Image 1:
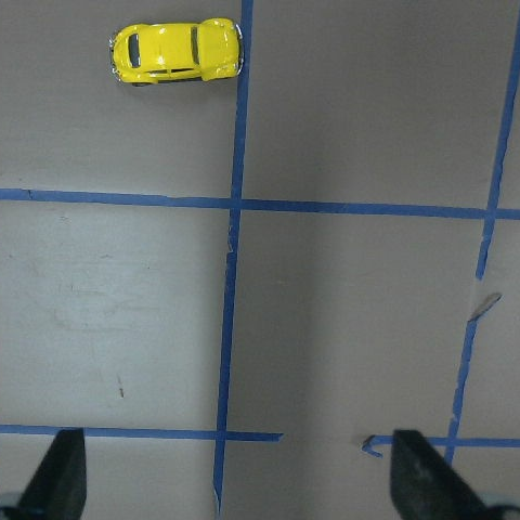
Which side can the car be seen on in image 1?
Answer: left
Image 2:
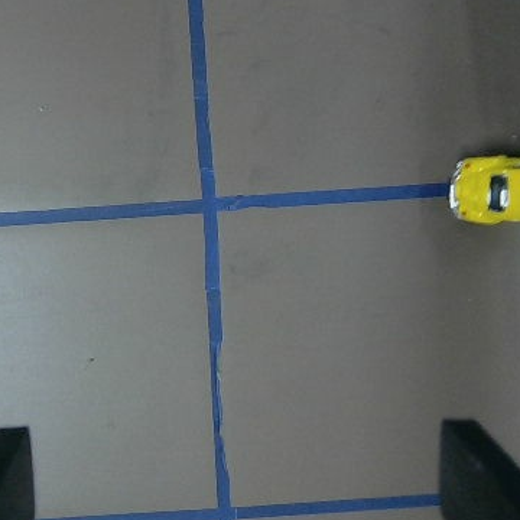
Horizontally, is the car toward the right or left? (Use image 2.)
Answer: right
